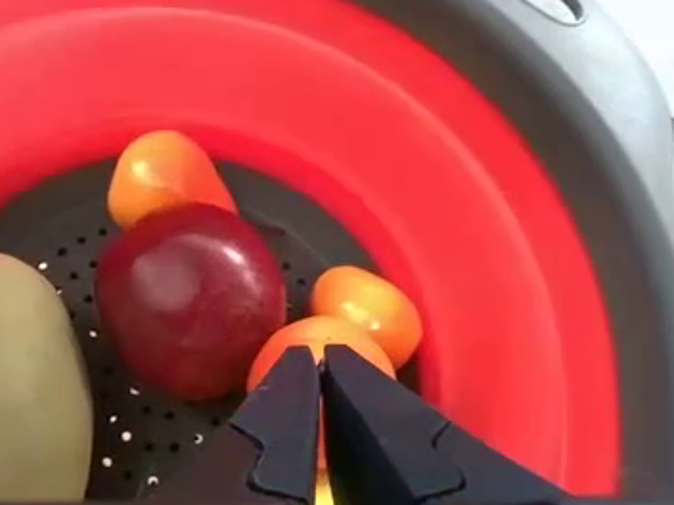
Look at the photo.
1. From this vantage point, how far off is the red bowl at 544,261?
About 0.139 meters.
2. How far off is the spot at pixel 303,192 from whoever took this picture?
About 0.180 meters.
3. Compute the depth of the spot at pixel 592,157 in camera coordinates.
About 0.128 meters.
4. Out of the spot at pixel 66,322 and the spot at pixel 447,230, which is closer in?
The spot at pixel 66,322.
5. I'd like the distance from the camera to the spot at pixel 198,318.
About 0.134 meters.
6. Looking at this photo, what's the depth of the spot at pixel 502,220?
About 0.146 meters.
